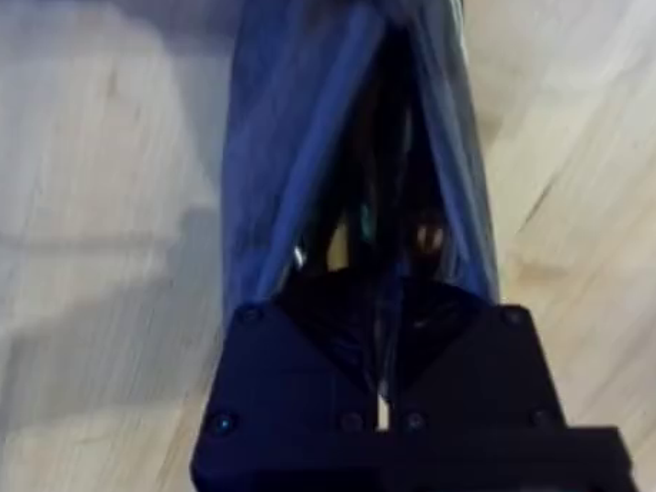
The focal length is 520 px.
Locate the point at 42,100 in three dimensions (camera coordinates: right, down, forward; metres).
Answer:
(-0.114, -0.058, 0.220)

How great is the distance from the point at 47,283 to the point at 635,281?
33.3 centimetres

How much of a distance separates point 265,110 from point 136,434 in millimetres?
223

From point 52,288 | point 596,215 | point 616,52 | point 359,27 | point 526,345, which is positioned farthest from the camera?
point 596,215

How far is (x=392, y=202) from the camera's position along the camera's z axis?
174 millimetres

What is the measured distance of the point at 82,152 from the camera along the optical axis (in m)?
0.23

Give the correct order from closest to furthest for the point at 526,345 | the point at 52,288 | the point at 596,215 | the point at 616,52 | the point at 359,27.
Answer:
the point at 526,345, the point at 359,27, the point at 616,52, the point at 52,288, the point at 596,215

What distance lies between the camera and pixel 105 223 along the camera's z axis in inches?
9.89

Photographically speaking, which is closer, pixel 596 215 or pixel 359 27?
pixel 359 27

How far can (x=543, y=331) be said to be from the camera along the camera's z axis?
328mm

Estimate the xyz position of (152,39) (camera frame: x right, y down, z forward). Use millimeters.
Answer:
(-69, -82, 213)

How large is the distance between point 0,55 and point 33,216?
0.07 meters

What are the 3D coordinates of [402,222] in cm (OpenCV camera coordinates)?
(2.5, -0.8, 17.3)

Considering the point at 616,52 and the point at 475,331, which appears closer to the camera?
the point at 475,331

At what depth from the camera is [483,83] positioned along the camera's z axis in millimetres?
239

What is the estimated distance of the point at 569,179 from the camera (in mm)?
273

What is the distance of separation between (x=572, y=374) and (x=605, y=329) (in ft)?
0.13

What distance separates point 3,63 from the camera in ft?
0.69

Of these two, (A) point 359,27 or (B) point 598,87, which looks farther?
(B) point 598,87

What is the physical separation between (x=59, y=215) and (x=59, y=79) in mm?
61

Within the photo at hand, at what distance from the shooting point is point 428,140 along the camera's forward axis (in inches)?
6.70

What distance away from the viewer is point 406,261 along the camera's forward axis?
0.566 feet

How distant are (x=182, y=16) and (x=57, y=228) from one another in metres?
0.11
